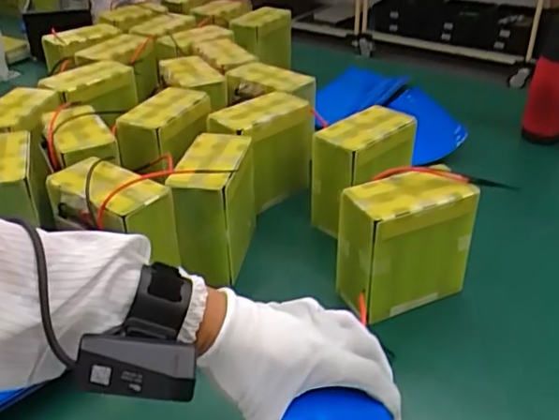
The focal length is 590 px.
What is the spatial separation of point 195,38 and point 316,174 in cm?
51.4

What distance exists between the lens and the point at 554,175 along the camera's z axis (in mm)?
1058

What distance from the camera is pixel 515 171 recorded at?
1001mm

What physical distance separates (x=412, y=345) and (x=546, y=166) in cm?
59.1

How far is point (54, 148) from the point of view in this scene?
2.552 feet

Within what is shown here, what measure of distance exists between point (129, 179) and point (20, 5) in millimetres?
1308

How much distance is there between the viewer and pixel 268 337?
0.399m

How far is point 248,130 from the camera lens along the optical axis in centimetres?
80.3

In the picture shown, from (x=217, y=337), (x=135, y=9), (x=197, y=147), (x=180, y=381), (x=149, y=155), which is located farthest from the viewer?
(x=135, y=9)

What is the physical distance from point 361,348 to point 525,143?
0.802 m

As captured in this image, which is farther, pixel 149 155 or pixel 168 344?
pixel 149 155

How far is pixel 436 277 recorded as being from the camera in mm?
688

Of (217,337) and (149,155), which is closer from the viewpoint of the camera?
(217,337)

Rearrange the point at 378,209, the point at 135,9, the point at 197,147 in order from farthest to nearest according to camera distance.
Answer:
the point at 135,9, the point at 197,147, the point at 378,209

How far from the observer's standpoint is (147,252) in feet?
1.330

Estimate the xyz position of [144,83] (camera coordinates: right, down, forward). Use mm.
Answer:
(-259, -242, 1134)

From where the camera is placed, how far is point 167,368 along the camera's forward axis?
34.8 cm

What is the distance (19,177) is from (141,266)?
0.370 m

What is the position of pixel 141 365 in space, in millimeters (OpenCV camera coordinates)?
(-81, 91, 347)

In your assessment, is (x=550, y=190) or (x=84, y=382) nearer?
(x=84, y=382)

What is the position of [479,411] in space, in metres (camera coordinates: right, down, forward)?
(0.192, 0.193, 0.566)

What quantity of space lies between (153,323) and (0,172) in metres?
0.426

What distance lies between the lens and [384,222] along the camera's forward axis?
61.4 centimetres
